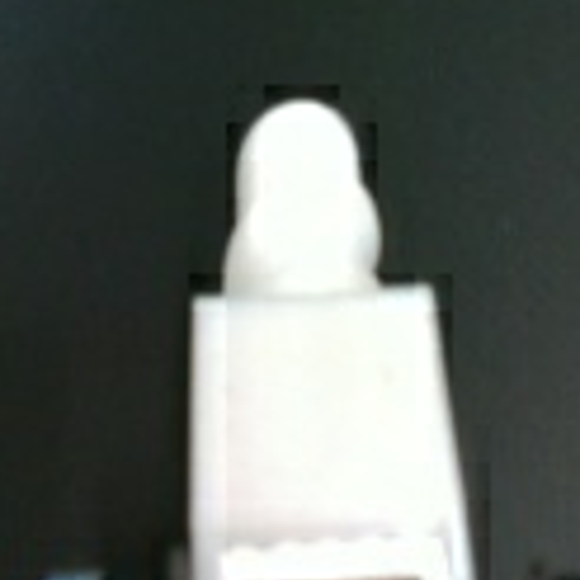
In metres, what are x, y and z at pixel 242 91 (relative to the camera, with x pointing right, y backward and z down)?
(-0.009, -0.146, -0.022)

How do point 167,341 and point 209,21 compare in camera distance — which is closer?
point 167,341

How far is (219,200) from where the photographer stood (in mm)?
135

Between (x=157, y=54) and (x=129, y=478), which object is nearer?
(x=129, y=478)

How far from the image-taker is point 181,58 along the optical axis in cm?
14.9

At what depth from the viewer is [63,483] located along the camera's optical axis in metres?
0.11

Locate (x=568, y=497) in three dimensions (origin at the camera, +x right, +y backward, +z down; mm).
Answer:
(43, -117, 18)

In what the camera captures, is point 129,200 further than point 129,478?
Yes

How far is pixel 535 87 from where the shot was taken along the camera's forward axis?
150 mm

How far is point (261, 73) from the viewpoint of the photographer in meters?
0.15

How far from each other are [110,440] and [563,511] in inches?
2.77

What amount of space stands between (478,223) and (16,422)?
0.08 meters

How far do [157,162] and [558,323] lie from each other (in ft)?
0.24

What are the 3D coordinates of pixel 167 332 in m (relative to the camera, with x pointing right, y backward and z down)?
(-0.020, -0.124, 0.004)

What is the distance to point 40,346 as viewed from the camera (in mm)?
122

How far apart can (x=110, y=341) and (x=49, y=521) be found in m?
0.02

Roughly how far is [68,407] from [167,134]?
3.7cm

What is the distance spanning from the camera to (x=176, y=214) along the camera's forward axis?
0.438ft

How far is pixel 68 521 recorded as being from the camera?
4.39 inches

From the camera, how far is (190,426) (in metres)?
0.12
